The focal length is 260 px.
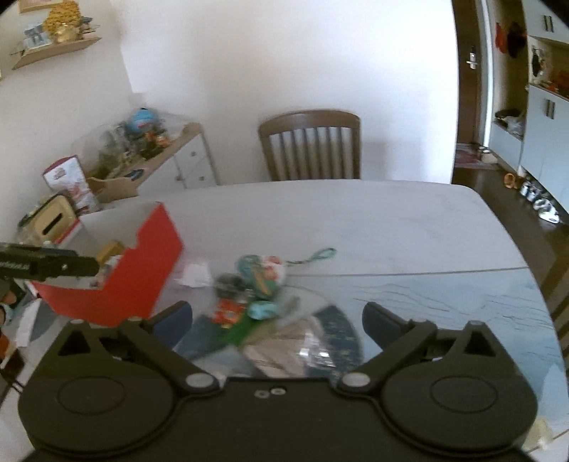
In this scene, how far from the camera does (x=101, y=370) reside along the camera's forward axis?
0.167ft

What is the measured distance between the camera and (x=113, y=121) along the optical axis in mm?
1002

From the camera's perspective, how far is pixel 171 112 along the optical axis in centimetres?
116.8

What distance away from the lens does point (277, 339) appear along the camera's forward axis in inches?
10.76

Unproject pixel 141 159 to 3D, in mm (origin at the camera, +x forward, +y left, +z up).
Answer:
(996, 598, 359)

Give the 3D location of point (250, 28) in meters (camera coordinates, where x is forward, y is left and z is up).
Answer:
(0.863, 0.124, 0.926)

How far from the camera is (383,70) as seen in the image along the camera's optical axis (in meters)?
0.903

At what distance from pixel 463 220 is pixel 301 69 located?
0.938 metres

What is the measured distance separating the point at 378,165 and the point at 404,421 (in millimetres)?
1328

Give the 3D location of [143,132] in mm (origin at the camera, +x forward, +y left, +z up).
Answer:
(1070, 654, 529)

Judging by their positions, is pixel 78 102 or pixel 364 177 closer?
pixel 78 102

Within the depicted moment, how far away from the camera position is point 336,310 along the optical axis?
0.336 metres

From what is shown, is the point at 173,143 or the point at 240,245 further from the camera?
the point at 173,143

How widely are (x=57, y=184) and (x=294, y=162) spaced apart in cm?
100.3

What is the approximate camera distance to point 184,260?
1.544 feet

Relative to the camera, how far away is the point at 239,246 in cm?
47.2

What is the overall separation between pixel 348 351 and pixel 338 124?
0.986 metres

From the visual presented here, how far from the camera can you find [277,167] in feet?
3.952

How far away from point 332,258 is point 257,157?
1013 millimetres

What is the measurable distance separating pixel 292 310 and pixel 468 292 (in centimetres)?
25.8

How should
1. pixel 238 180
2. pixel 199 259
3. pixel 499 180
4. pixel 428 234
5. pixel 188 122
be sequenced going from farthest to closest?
pixel 499 180 → pixel 238 180 → pixel 188 122 → pixel 199 259 → pixel 428 234

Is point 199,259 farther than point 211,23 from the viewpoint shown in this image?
No

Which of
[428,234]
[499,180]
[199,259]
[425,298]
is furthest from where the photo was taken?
[499,180]
